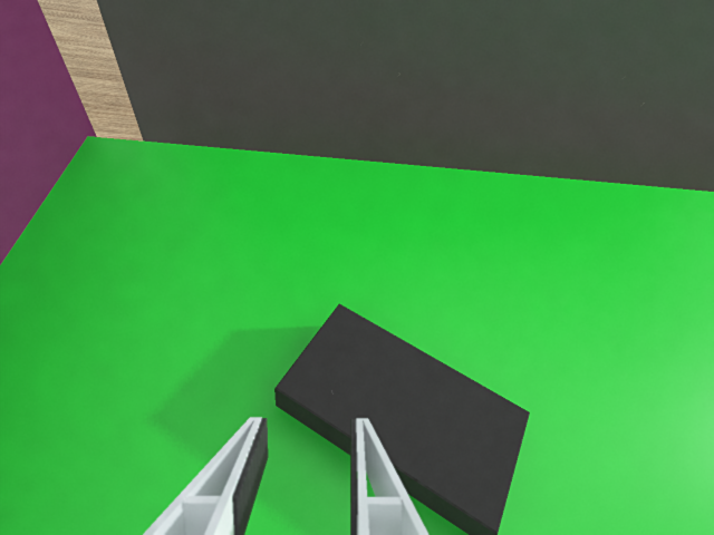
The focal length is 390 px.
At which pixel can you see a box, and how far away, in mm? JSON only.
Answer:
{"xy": [412, 417], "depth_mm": 188}

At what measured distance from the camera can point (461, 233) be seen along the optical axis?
31.4 centimetres

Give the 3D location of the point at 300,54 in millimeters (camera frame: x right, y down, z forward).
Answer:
(-60, -226, 408)

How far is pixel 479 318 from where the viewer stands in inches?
10.37

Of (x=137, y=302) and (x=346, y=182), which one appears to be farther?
(x=346, y=182)

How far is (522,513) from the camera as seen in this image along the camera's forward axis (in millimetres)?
193

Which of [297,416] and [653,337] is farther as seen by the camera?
[653,337]

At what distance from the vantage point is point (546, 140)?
0.506 m

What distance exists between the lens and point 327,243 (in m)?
0.287

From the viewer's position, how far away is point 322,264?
27.4 cm

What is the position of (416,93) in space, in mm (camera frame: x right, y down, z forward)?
(69, -202, 447)

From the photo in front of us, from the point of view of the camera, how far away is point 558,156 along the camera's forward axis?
1.727 feet

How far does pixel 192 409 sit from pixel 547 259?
0.897 ft

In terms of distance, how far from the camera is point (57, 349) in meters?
0.211

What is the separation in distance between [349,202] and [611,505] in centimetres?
25.4

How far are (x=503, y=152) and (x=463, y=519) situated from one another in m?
0.461

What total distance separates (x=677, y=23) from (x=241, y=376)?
54.1cm

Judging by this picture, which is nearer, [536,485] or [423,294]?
[536,485]
